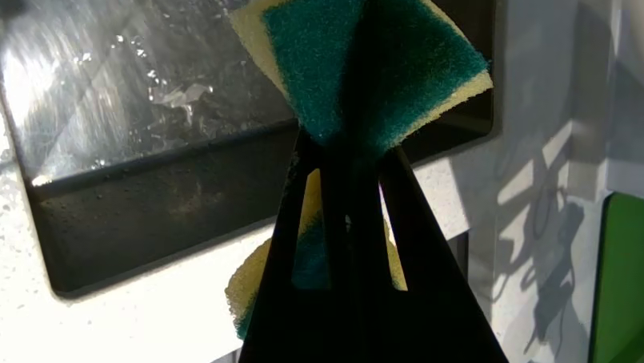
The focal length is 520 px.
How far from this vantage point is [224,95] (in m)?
0.62

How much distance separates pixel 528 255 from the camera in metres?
0.71

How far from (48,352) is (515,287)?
575mm

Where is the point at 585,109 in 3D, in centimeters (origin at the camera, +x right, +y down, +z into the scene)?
(34.0, -9.4, 68.0)

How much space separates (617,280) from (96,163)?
2.747ft

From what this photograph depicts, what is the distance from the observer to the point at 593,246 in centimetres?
82.6

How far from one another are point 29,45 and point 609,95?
671 millimetres

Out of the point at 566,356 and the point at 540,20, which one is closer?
the point at 540,20

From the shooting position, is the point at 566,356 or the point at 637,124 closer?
the point at 637,124

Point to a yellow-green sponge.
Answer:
[358,59]

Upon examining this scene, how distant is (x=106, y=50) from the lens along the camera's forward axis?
52.5cm

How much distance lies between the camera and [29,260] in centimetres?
31.7

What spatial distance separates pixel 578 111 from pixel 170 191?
52.5 cm

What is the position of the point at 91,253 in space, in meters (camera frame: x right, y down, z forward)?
(-0.179, 0.056, 0.400)

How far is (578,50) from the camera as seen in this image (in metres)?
0.66

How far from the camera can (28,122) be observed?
484mm

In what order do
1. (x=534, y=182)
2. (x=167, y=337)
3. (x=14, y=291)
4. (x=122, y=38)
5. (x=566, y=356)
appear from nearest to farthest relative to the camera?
(x=14, y=291) → (x=167, y=337) → (x=122, y=38) → (x=534, y=182) → (x=566, y=356)

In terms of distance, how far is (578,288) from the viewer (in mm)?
831
